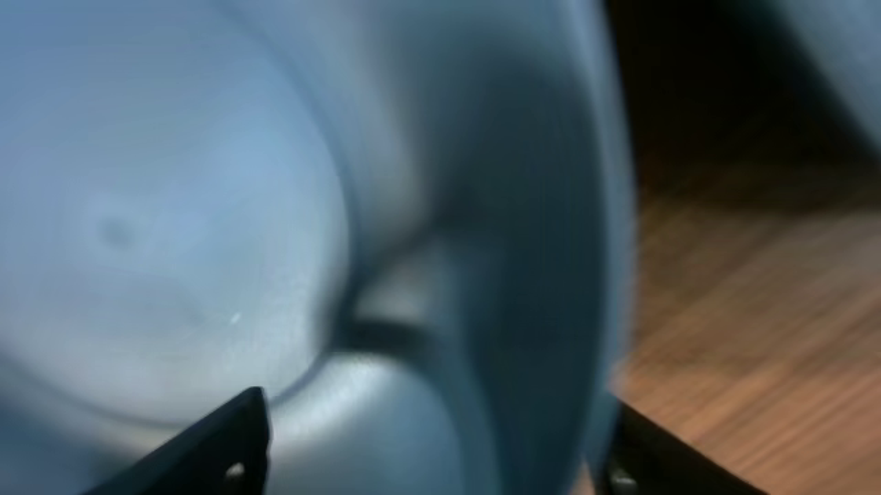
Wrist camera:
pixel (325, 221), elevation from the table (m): 0.00
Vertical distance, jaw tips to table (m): 0.02
